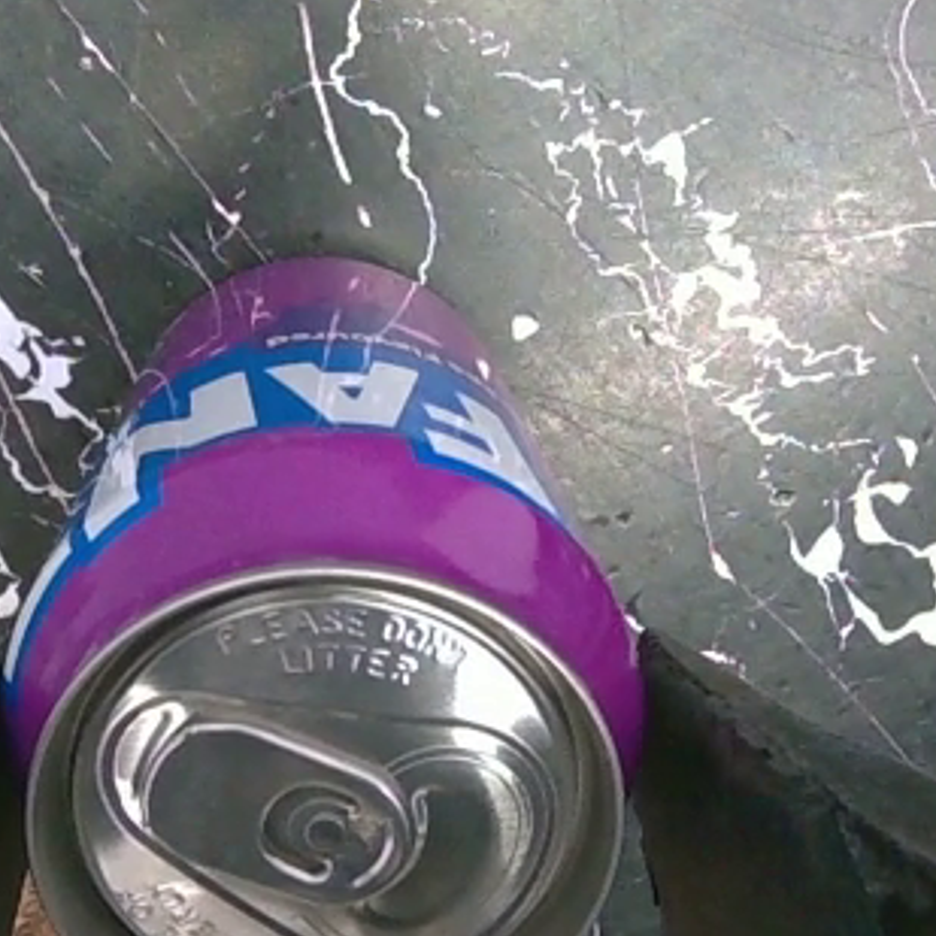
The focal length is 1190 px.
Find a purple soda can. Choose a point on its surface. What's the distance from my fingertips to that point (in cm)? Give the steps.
Where the fingertips would meet: at (332, 640), depth ~ 14.9 cm
Purple soda can: at (325, 670), depth ~ 10.1 cm
Forward = object depth - fingertip depth = 10.1 - 14.9 = -4.8 cm
Right of the fingertips ~ 0.0 cm
Down from the fingertips ~ -0.4 cm
Total distance = sqrt(forward**2 + right**2 + down**2) = sqrt((-4.8)**2 + 0.0**2 + (-0.4)**2) = 4.8 cm
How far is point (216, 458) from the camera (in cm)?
11.3
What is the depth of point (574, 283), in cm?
20.4
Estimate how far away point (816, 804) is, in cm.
8.7
